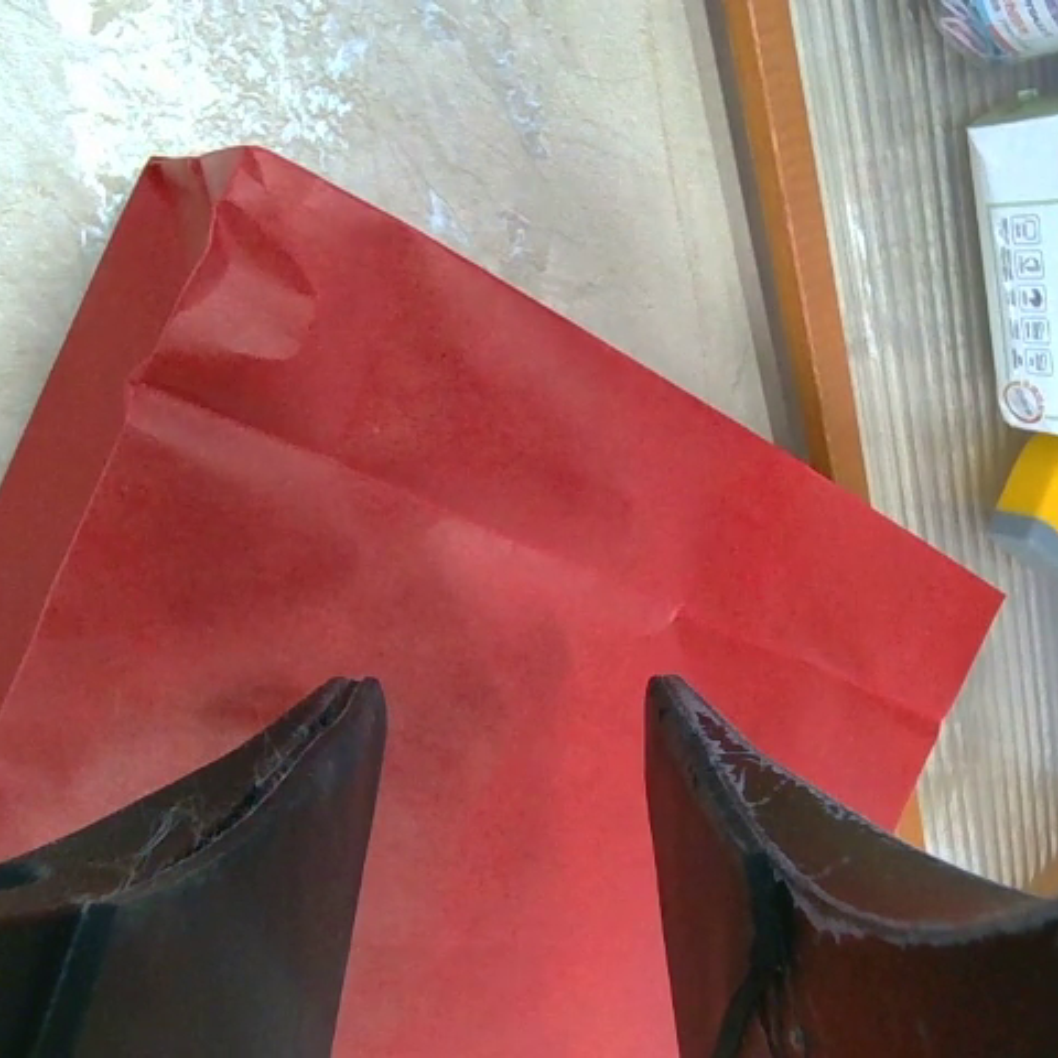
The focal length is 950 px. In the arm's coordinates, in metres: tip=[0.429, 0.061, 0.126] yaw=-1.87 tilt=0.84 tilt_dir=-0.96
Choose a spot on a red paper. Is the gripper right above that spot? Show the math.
Red paper: pixel (353, 479)
Spot straight below the gripper: (406, 631)
Error right in the picture: about -0.011 m
Error up in the picture: about 0.030 m
Picture right, in the arm's axes = (cos(yaw), sin(yaw)) = (cos(-1.87), sin(-1.87)) = (-0.295, -0.956)
Picture up, in the arm's axes = (-sin(yaw), cos(yaw)) = (0.956, -0.295)
Move = error right * picture right + error up * picture up = -0.011 * (-0.295, -0.956) + 0.030 * (0.956, -0.295) = (0.032, 0.002) m
Target = tip + move = (0.429, 0.061) + (0.032, 0.002) = (0.461, 0.063) m
Distance to move = sqrt(0.032^2 + 0.002^2) = 0.032 m
Lined up (within 0.02 m)? 0.032 >= 0.02, so no
